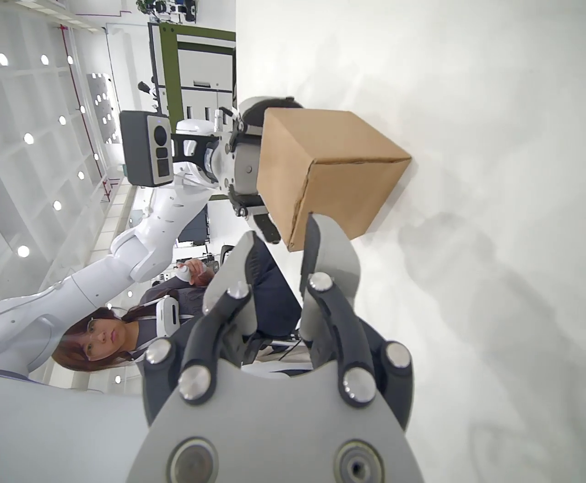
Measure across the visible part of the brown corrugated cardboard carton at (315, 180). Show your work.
True size ~ 11.2 cm
Edge pixels: (258, 177), (395, 185)
Size in the image = sqrt((395 - 258)**2 + (185 - 177)**2) = 137 px
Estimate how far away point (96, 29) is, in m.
4.520
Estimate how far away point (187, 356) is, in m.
0.062
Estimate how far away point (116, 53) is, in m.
4.868
